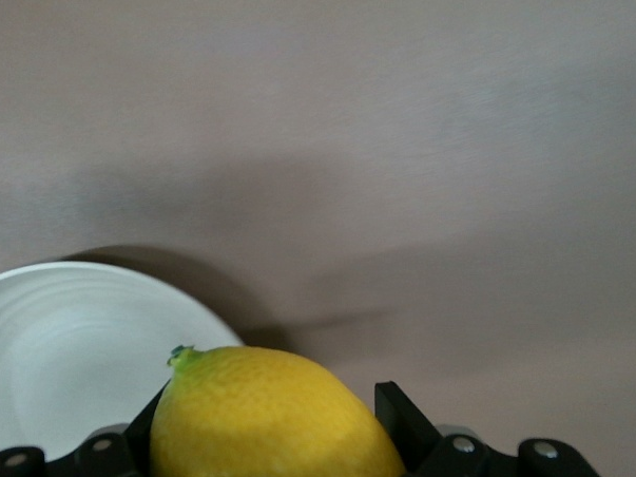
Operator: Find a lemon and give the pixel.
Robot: x=268, y=421
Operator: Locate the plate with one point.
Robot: x=68, y=353
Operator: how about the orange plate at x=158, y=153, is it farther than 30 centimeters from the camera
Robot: Can't see any orange plate.
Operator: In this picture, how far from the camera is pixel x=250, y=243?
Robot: Roughly 21.0 centimeters.
